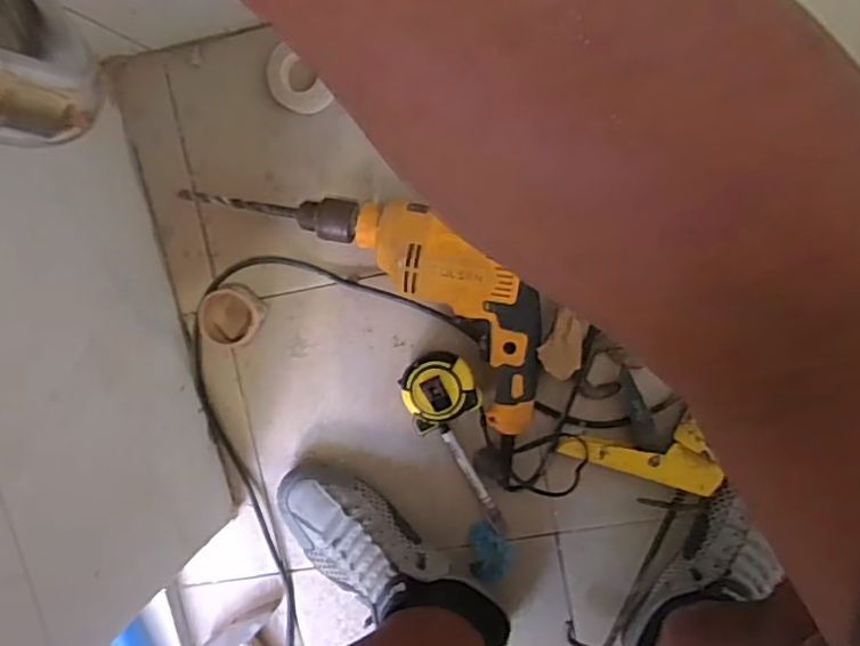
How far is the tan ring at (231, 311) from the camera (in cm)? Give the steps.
Edges: (196, 312), (267, 312)
Actual span across the line of sight ≈ 7.2 cm
Apparent span = 267 - 196 = 71 px
Focal length ≈ 650 px
Distance from the camera = focal length · actual span / apparent span = 650 · 7.2 / 71 = 65.9 cm
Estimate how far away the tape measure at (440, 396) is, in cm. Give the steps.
Edges: (403, 405), (471, 367)
Actual span across the line of sight ≈ 7.7 cm
Apparent span = √((471 - 403)² + (405 - 367)²) = 78 px
Distance from the camera = focal length · actual span / apparent span = 650 · 7.7 / 78 = 64.2 cm
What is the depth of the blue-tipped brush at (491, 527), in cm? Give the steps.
Edges: (449, 428), (484, 582)
Actual span across the line of sight ≈ 16.3 cm
Apparent span = √((484 - 449)² + (582 - 428)²) = 158 px
Distance from the camera = focal length · actual span / apparent span = 650 · 16.3 / 158 = 67.1 cm
